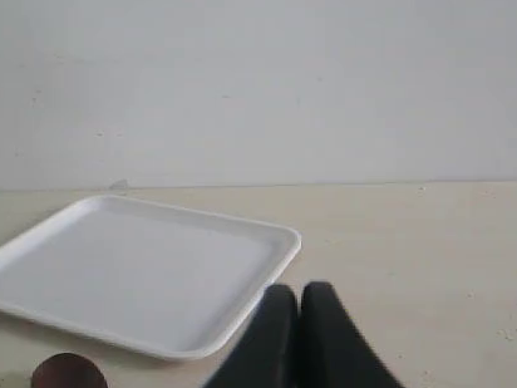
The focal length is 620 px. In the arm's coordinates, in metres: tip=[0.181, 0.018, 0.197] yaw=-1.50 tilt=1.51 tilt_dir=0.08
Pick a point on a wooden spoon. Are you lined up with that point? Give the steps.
Wooden spoon: at (70, 386)
Where the gripper would land if lowered straight down: below the picture
Offset right in the picture ≈ -0.159 m
Offset up in the picture ≈ 0.215 m
Picture right, in the arm's axes = (cos(yaw), sin(yaw)) = (cos(-1.50), sin(-1.50)) = (0.071, -0.997)
Picture up, in the arm's axes = (-sin(yaw), cos(yaw)) = (0.997, 0.071)
Move = offset right × picture right + offset up × picture up = -0.159 × (0.071, -0.997) + 0.215 × (0.997, 0.071) = (0.203, 0.174) m
New position = tip + move = (0.181, 0.018) + (0.203, 0.174) = (0.384, 0.192) m
Length of the move = √(0.203² + 0.174²) = 0.267 m
Lined up (within 0.02 m)? 0.267 ≥ 0.02, so no
